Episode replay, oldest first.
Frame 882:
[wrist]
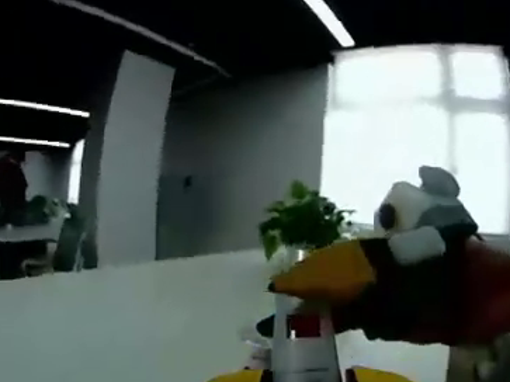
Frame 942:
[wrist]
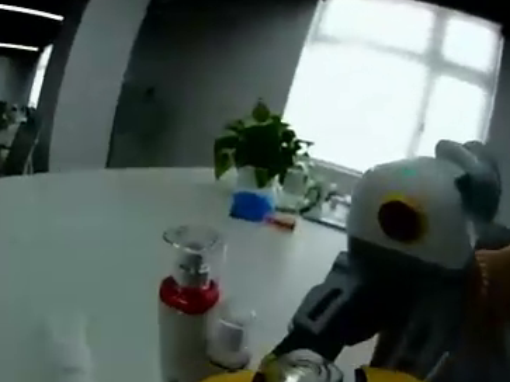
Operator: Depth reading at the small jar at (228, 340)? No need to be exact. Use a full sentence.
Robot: The small jar at (228, 340) has a depth from the camera of 0.2 m.
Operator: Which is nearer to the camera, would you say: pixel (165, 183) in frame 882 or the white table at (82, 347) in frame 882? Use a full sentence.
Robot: Of pixel (165, 183) in frame 882 and the white table at (82, 347) in frame 882, the one in front from the camera's view is the white table at (82, 347) in frame 882.
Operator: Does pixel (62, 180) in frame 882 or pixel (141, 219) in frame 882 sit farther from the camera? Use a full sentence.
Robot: Comparing pixel (141, 219) in frame 882 and pixel (62, 180) in frame 882, the more distant object is pixel (62, 180) in frame 882.
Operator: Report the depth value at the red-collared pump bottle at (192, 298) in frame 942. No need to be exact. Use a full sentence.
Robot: In camera coordinates, the red-collared pump bottle at (192, 298) in frame 942 has a depth of 0.2 m.
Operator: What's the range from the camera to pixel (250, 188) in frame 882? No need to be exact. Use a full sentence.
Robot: The scene depth at pixel (250, 188) in frame 882 is 3.3 m.
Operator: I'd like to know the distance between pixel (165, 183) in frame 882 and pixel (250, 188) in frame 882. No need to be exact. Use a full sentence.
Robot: The distance of pixel (165, 183) in frame 882 from pixel (250, 188) in frame 882 is about 1.4 m.
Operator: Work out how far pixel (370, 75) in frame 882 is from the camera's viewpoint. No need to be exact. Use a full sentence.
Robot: The camera sees pixel (370, 75) in frame 882 at a depth of 2.6 m.
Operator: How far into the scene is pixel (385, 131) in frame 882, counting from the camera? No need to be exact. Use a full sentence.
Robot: The camera sees pixel (385, 131) in frame 882 at a depth of 2.5 m.
